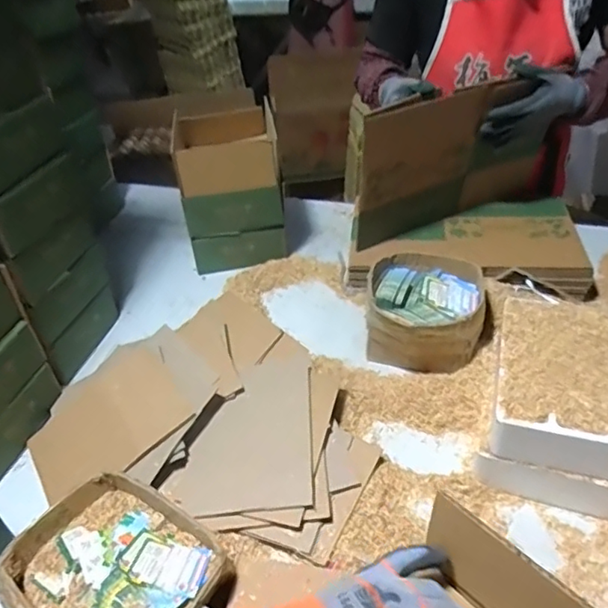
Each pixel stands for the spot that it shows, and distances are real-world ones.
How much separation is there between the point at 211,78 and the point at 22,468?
226.8 centimetres

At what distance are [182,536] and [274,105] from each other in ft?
6.189

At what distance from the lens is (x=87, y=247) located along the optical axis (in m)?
0.962

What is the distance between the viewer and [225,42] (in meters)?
2.659

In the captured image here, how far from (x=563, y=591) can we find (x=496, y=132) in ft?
2.750

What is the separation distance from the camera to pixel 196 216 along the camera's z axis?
1098 mm

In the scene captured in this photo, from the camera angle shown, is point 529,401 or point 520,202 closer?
point 529,401

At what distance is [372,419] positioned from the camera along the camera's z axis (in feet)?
2.793

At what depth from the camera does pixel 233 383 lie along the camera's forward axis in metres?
0.861

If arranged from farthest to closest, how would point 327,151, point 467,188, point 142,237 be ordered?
1. point 327,151
2. point 142,237
3. point 467,188

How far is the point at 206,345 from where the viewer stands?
0.928 meters

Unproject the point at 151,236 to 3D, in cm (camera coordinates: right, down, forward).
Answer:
(-35.6, -15.7, 129.8)

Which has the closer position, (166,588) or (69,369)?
(166,588)

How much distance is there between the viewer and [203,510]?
72.7 centimetres

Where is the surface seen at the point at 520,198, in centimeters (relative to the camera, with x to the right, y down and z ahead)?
(45.3, -22.1, 118.1)

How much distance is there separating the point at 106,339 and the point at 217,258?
0.279m

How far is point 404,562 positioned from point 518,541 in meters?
0.356

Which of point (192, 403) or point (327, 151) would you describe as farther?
point (327, 151)

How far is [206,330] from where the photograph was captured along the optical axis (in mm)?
957

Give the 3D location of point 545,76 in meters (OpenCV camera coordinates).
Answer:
(0.415, -0.391, 0.969)

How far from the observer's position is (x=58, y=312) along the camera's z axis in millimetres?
921

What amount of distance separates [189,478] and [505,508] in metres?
0.424

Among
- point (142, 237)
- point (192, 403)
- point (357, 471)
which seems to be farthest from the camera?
point (142, 237)
